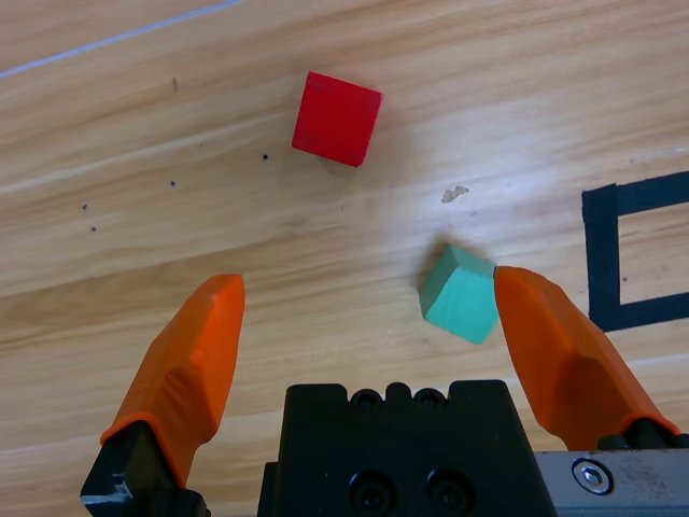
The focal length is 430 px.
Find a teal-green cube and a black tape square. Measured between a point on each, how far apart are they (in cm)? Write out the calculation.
Teal-green cube: pixel (460, 294), depth ≈ 24.9 cm
Black tape square: pixel (603, 253), depth ≈ 27.4 cm
Gap across the image ≈ 10.4 cm
Depth gap = 27.4 − 24.9 = 2.5 cm
Distance = √(gap across the image² + depth gap²) = √(10.4² + 2.5²) = 10.7 cm
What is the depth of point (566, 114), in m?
0.247
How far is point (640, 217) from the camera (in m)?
0.264
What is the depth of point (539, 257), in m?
0.279
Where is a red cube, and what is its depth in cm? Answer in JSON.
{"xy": [336, 120], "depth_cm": 22.1}
